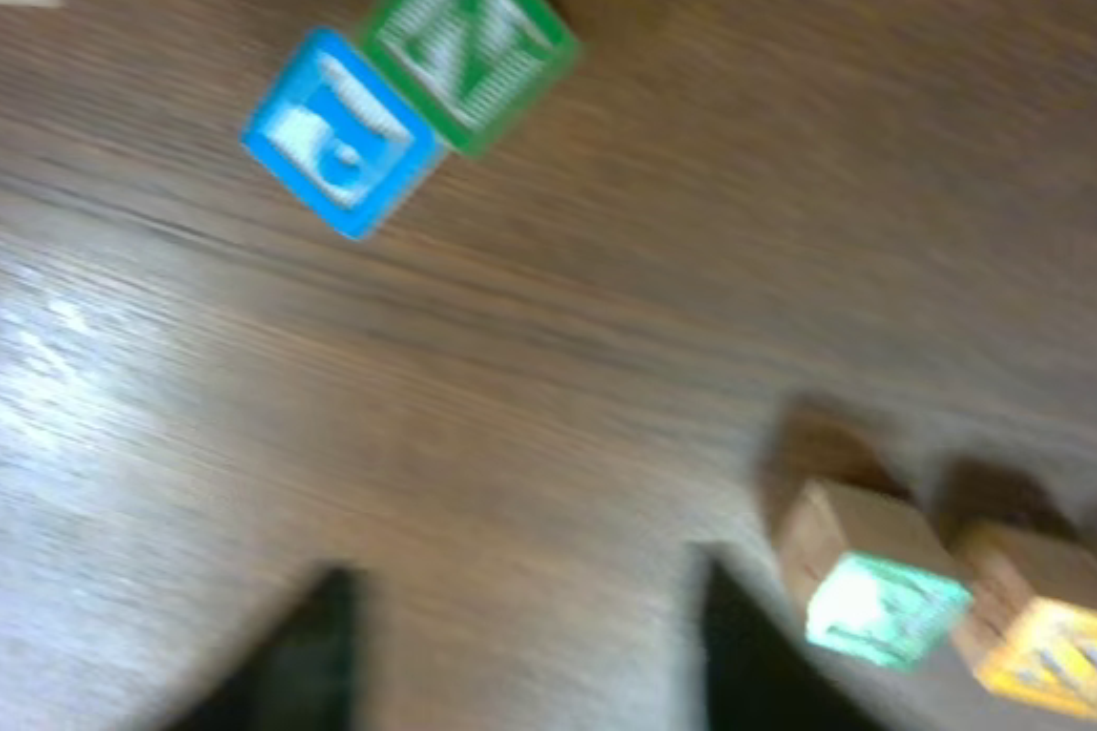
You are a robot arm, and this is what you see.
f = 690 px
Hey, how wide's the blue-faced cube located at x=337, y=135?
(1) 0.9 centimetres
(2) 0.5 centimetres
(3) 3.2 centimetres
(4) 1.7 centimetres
3
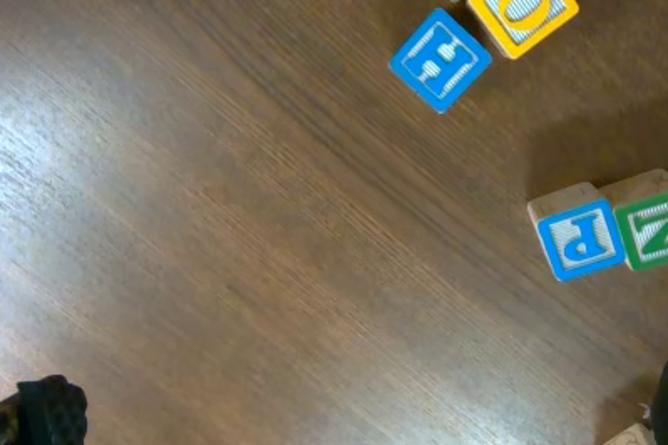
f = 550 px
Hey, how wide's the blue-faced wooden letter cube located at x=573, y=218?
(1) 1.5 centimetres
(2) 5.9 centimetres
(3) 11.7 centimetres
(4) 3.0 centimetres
4
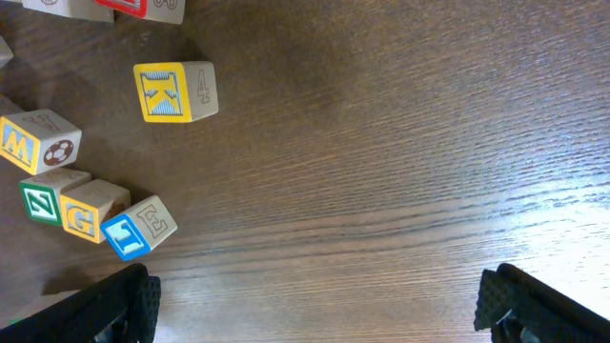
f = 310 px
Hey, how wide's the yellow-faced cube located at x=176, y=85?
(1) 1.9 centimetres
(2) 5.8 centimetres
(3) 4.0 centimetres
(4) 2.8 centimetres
3
